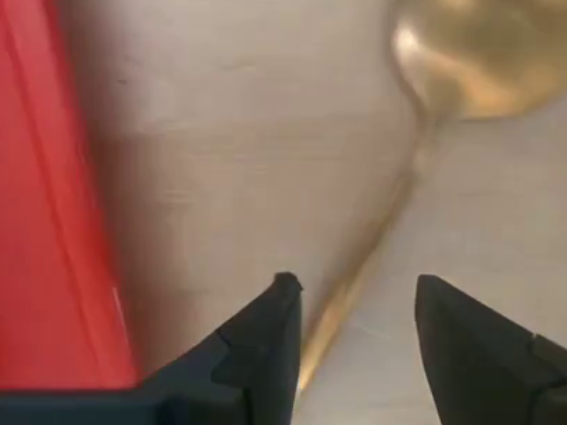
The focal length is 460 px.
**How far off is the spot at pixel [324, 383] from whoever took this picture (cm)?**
16.2

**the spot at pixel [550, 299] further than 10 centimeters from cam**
Yes

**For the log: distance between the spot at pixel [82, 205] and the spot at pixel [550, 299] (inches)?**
6.1

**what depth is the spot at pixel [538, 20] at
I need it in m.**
0.123

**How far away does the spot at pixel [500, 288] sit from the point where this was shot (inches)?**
5.8

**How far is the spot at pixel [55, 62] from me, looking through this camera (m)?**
0.129

